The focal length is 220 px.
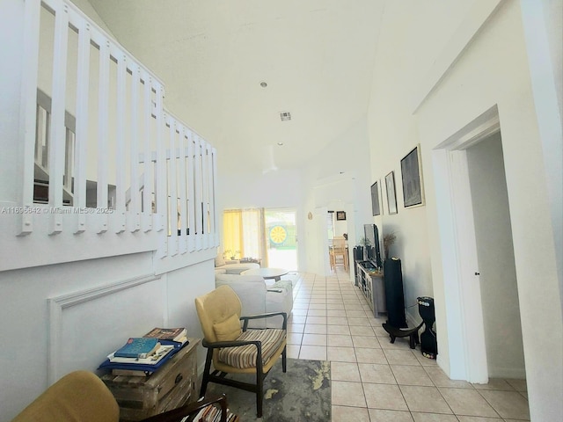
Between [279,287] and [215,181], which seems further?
[279,287]

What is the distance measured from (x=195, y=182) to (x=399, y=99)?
299 centimetres

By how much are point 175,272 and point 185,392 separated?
0.91 metres

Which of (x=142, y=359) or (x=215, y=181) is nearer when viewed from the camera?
(x=142, y=359)

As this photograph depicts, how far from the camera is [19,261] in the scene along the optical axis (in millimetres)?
878

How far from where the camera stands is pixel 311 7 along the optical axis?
2941 mm

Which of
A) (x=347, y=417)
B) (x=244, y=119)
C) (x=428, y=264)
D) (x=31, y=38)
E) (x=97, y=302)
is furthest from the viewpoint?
(x=244, y=119)

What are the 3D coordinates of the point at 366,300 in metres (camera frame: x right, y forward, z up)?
(1.58, 4.11, -1.66)

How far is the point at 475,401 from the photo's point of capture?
5.67 feet

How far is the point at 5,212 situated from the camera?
2.78 ft

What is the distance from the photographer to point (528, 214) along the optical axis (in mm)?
1143

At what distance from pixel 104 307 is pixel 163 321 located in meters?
0.61

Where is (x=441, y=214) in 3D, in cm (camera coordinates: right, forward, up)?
(145, 201, -3)

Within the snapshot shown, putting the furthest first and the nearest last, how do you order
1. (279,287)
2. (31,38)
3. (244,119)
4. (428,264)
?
(244,119), (279,287), (428,264), (31,38)

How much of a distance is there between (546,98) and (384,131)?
307cm

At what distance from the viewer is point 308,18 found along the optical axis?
3076 mm

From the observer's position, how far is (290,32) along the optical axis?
128 inches

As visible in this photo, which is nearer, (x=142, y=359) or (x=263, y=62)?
(x=142, y=359)

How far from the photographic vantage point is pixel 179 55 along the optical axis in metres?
3.54

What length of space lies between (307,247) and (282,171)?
2650 mm

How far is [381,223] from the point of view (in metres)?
4.27

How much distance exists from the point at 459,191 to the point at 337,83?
3.22 meters

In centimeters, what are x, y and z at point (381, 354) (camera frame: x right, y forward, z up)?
(110, 243, -158)
